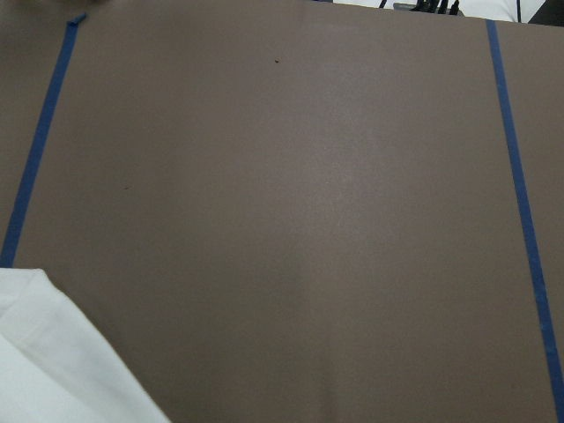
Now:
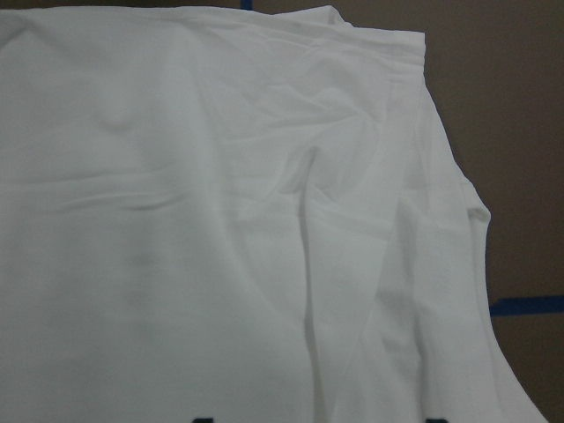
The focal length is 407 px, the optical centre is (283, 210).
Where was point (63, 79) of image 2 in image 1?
out of view
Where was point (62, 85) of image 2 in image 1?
out of view
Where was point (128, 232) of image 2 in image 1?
out of view
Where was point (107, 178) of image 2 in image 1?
out of view
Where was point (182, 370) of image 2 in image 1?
out of view
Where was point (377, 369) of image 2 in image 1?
out of view
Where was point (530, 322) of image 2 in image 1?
out of view
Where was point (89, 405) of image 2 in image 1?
out of view
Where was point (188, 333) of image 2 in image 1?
out of view
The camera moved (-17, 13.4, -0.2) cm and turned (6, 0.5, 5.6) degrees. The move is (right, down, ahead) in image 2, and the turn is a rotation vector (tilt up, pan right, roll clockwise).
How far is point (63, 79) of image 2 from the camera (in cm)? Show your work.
Same point in image 1: out of view, so can't triangulate
Depth by eye ~ 29.7 cm
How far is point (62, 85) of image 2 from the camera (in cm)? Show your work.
Same point in image 1: out of view, so can't triangulate
Depth by eye ~ 29.4 cm
